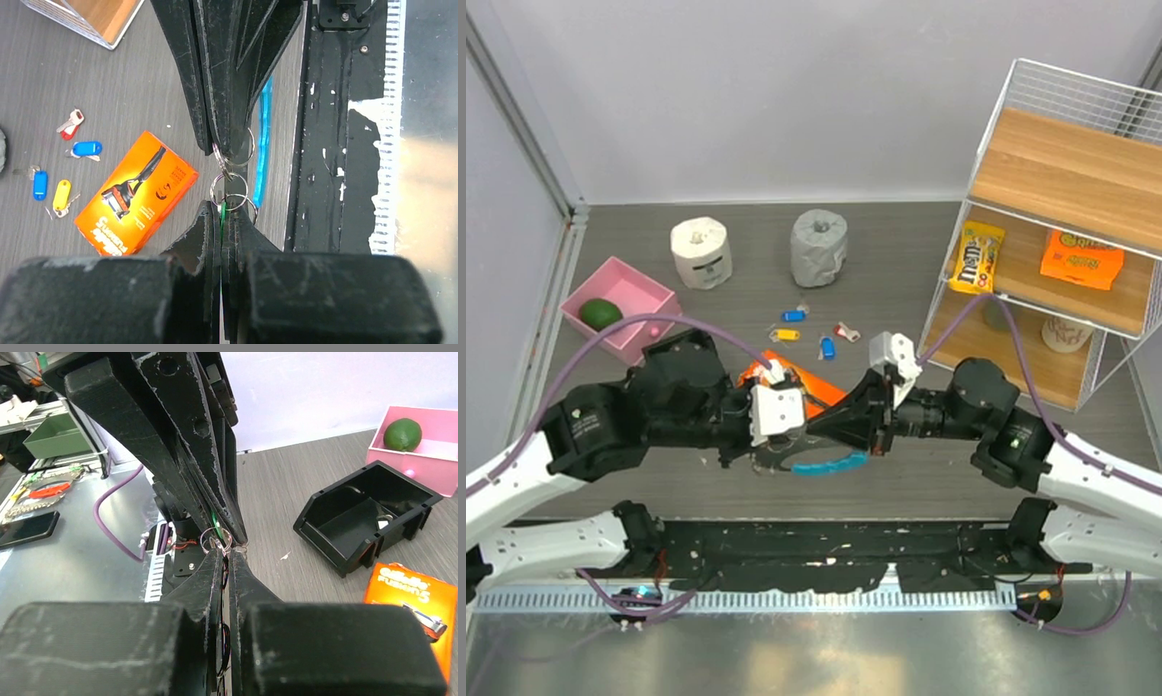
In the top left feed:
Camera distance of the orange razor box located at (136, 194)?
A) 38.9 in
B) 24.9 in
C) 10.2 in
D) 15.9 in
D)
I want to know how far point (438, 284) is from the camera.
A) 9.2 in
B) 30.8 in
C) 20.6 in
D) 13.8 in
D)
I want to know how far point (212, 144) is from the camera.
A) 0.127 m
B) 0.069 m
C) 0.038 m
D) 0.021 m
A)
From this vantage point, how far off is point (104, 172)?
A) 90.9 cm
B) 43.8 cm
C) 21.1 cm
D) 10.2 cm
B)
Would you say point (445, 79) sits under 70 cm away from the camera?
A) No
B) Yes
B)
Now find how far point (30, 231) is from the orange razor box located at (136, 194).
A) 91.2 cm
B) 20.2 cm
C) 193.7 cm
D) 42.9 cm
B)
